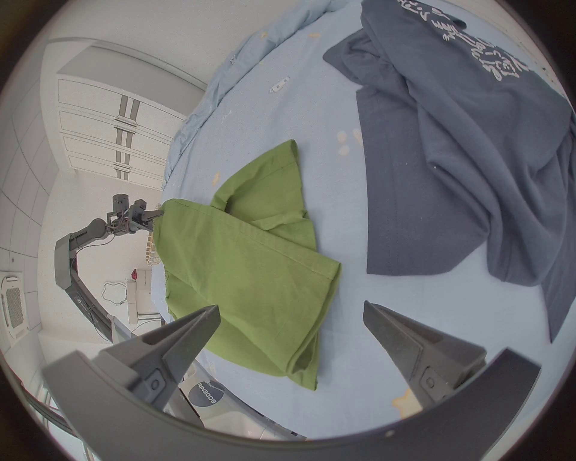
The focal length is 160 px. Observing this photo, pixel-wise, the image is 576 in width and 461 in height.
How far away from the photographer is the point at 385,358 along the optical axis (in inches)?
3.33

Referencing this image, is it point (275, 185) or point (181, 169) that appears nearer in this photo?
point (275, 185)

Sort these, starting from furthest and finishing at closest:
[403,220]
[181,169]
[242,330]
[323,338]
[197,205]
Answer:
[181,169]
[197,205]
[242,330]
[323,338]
[403,220]

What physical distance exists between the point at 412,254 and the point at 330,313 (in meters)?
0.080

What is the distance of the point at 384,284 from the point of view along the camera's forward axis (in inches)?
3.92

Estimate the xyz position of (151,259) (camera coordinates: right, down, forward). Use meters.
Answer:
(-0.516, 0.108, 0.472)

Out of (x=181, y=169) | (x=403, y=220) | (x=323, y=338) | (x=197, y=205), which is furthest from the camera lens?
(x=181, y=169)

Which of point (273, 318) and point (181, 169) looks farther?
point (181, 169)

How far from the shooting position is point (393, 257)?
0.320ft

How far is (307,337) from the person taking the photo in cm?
11.2

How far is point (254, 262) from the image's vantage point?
0.564 feet

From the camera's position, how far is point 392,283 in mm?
96

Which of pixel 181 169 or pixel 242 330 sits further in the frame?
pixel 181 169

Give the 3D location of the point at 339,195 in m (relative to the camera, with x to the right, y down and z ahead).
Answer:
(0.047, -0.032, 0.134)

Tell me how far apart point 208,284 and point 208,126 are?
0.602 meters

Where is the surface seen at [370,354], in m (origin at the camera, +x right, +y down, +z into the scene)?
(0.065, 0.096, 0.092)

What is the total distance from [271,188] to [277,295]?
12.1cm

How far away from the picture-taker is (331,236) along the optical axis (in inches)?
5.26

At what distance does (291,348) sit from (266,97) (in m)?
0.403

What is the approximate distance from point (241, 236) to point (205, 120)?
2.342ft

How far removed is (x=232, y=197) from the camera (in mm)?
218

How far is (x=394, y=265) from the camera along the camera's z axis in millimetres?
96

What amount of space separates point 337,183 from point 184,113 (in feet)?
5.148
